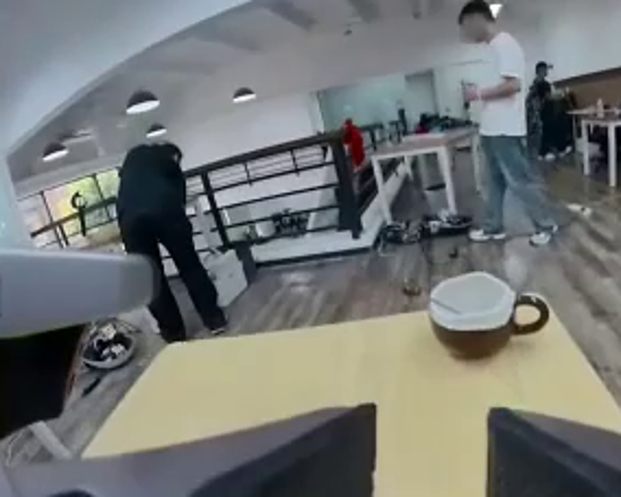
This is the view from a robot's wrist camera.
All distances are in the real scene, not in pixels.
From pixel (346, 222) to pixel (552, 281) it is 1.9m.
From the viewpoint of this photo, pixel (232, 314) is 2.5m away.
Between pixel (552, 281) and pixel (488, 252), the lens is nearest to pixel (552, 281).
